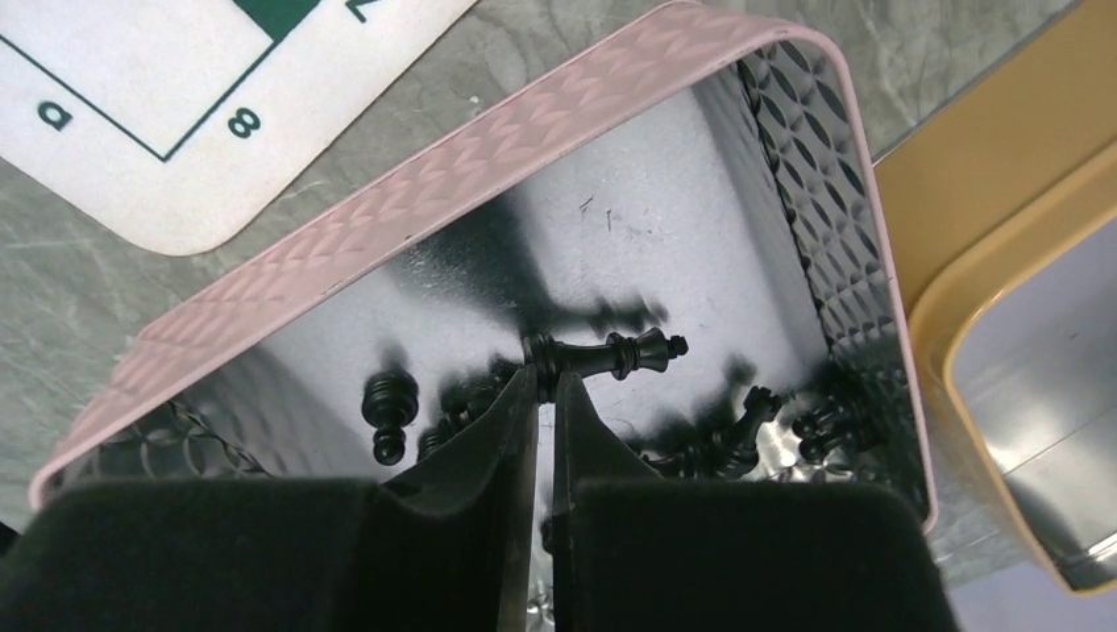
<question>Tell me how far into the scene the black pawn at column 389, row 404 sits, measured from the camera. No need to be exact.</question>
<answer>The camera is 6 in from the black pawn at column 389, row 404.</answer>
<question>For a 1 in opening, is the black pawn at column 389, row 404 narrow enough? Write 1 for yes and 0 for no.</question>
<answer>1</answer>
